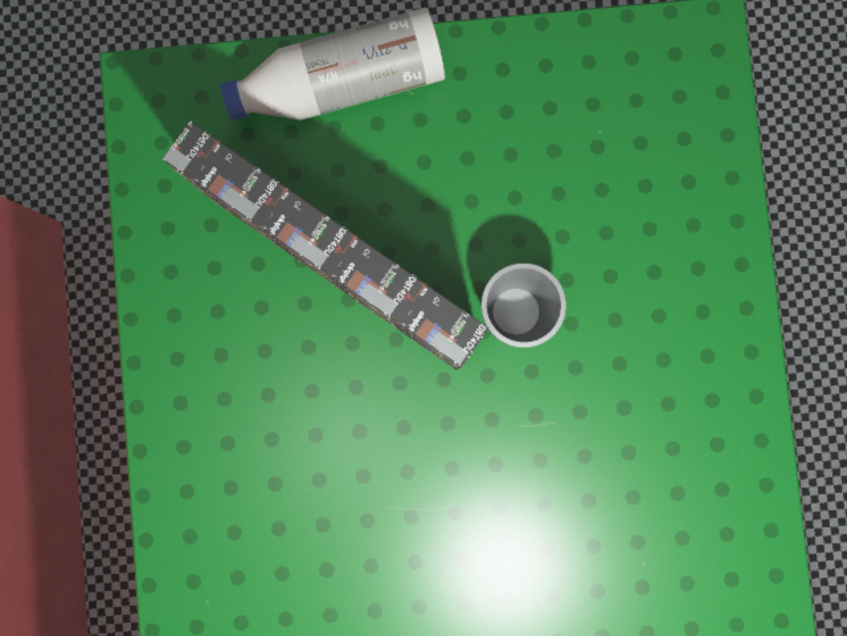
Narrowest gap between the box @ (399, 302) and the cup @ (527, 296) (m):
0.006 metres
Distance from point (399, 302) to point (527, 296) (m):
0.178 metres
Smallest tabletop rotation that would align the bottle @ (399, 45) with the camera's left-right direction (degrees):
16°
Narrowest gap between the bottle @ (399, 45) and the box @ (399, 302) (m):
0.034 metres
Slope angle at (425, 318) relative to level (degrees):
0°
